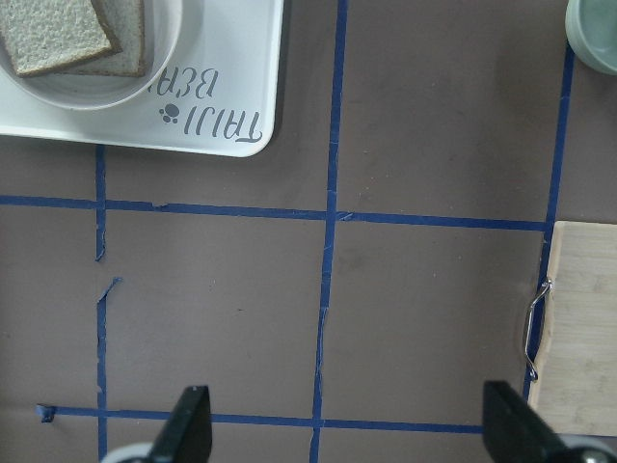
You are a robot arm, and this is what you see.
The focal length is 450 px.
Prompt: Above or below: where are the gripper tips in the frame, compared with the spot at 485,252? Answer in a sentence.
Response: The gripper tips appear below the spot at 485,252 in the frame.

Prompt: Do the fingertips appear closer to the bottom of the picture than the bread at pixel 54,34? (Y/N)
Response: Y.

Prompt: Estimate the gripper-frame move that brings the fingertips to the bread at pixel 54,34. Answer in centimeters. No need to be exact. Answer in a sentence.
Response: Measured from the fingertips in the end effector's frame, the bread at pixel 54,34 lies 26 centimetres left, 21 centimetres up and 29 centimetres forward.

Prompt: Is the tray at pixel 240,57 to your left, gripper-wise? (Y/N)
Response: Y.

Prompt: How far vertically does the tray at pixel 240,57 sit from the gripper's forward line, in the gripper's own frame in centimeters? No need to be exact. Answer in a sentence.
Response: In the end effector frame, the vertical misalignment between the approach axis and the tray at pixel 240,57 is 20 centimetres up.

